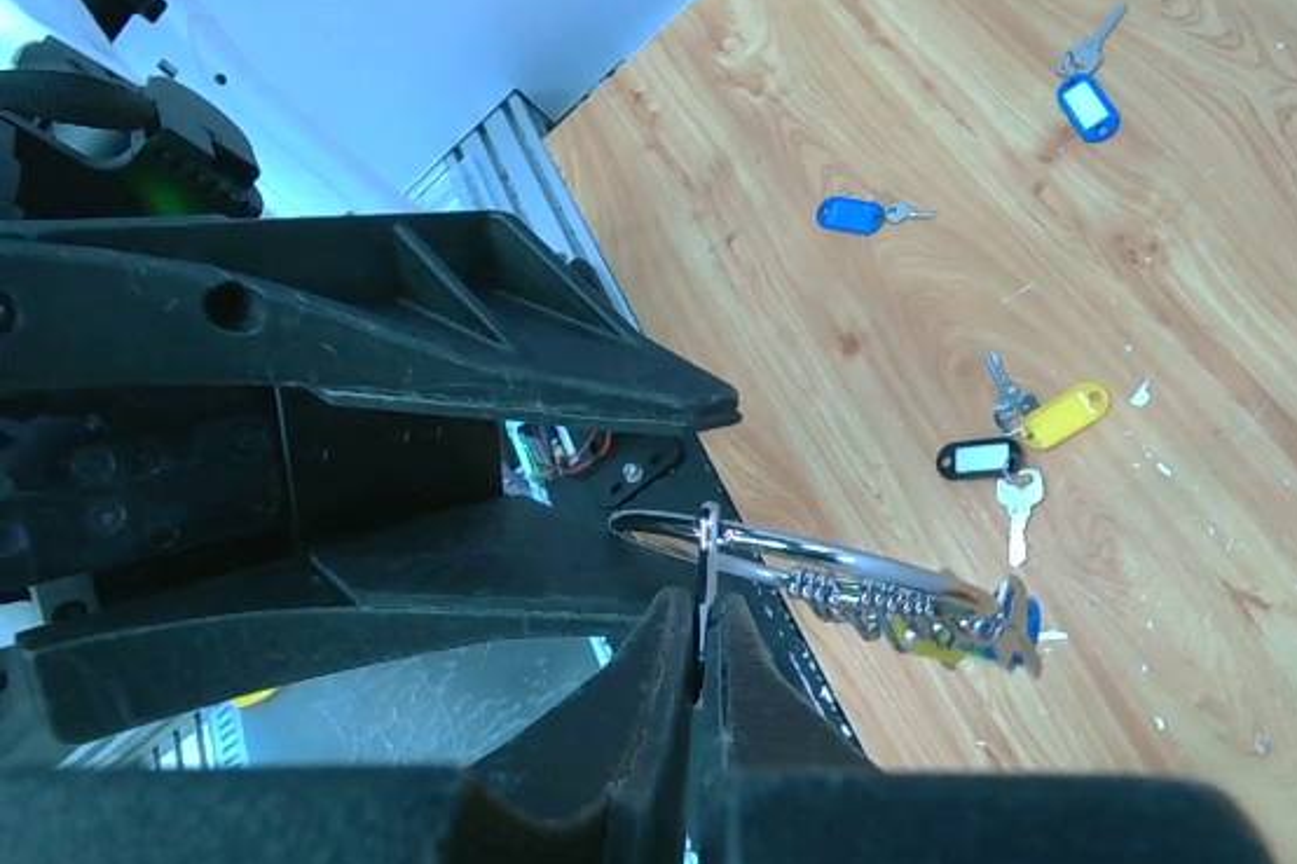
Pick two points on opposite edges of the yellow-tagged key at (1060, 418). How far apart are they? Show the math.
Physical size ≈ 5.0 cm
Edges: (1024, 441), (1106, 391)
Apparent size = √((1106 - 1024)² + (441 - 391)²) = 96 px
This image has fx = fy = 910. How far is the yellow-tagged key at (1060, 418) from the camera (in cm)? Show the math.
Depth = focal length × physical size / apparent size = 910 × 5.0 / 96 = 47.4 cm
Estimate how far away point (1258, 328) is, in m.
0.457
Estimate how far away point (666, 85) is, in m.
0.708
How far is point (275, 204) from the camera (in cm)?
45.2
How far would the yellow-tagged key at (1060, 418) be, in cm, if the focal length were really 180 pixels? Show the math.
Depth = focal length × physical size / apparent size = 180 × 5.0 / 96 = 9.4 cm
